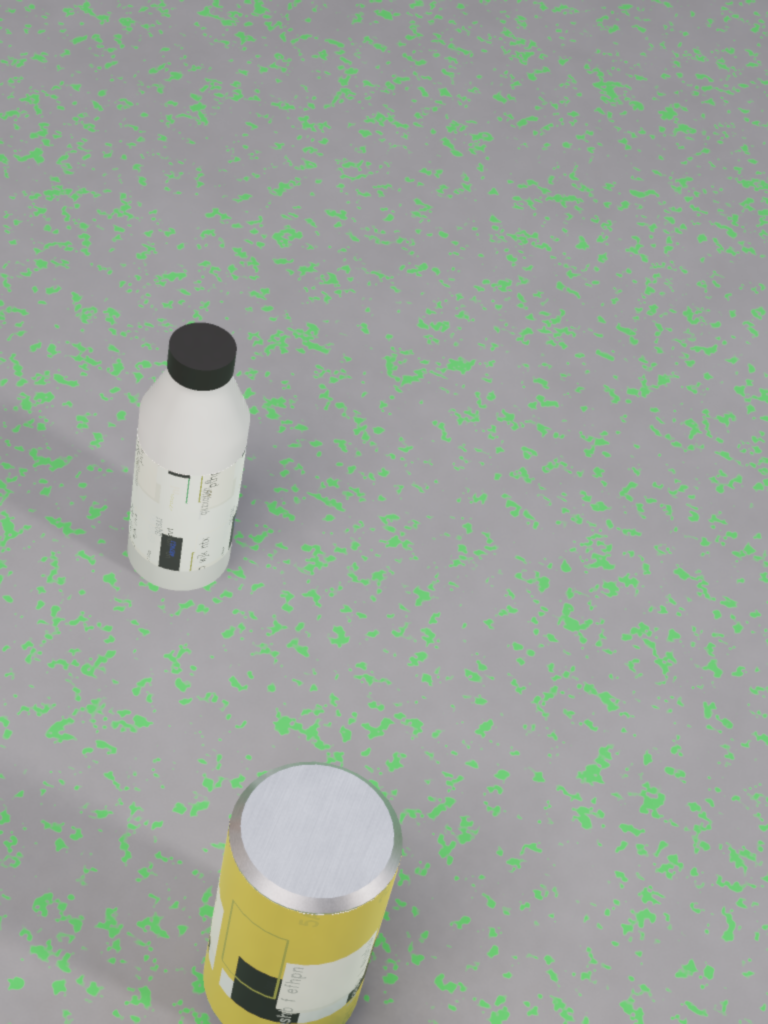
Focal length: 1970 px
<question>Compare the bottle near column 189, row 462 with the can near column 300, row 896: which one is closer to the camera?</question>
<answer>the can</answer>
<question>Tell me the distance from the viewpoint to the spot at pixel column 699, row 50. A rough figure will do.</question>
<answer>132 centimetres</answer>
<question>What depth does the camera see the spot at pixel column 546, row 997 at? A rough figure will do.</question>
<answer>85 centimetres</answer>
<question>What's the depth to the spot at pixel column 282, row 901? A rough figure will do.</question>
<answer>72 centimetres</answer>
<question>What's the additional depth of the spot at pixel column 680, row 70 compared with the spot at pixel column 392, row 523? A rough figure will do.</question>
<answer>30 centimetres</answer>
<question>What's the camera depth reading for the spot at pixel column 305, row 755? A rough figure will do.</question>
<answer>91 centimetres</answer>
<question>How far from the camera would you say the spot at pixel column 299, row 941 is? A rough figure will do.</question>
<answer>74 centimetres</answer>
